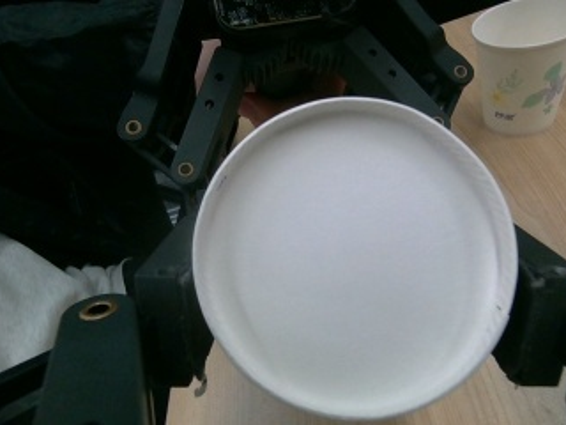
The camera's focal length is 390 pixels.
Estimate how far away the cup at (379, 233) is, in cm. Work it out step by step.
Physical span ≈ 5.6 cm
Edge pixels: (242, 371), (466, 147)
Span in pixels = sqrt((466 - 242)^2 + (371 - 147)^2) = 317 px
Depth = focal length * physical span / span in pixels = 390 * 5.6 / 317 = 6.9 cm
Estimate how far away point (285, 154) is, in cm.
7.1
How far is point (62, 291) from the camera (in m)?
0.288
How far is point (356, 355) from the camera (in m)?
0.067
